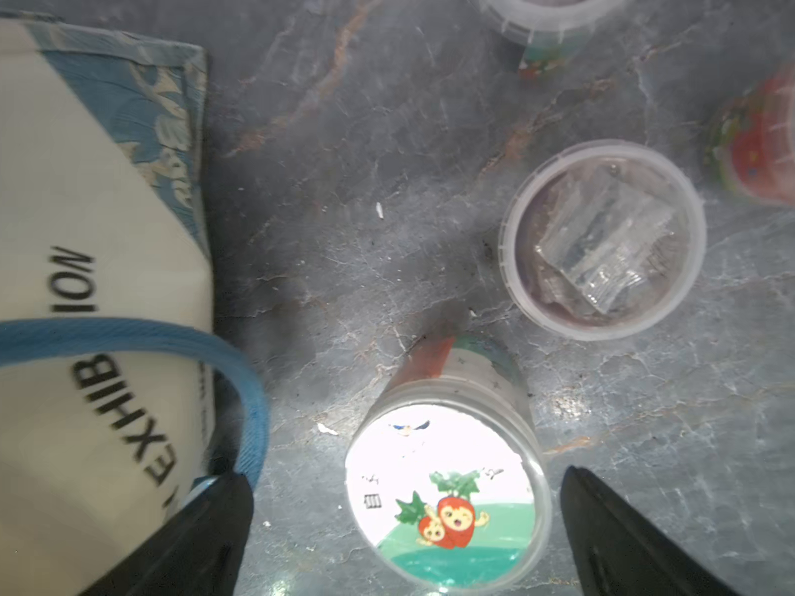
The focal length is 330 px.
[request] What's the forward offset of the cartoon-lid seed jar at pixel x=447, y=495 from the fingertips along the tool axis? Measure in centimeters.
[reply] 2.2cm
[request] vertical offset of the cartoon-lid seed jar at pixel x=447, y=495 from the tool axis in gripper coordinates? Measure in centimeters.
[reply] 3.5cm down
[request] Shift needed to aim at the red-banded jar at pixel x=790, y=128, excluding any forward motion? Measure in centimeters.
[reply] 12.4cm to the right / 8.5cm up
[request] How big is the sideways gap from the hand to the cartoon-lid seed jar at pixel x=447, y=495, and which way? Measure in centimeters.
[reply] 1.6cm to the right
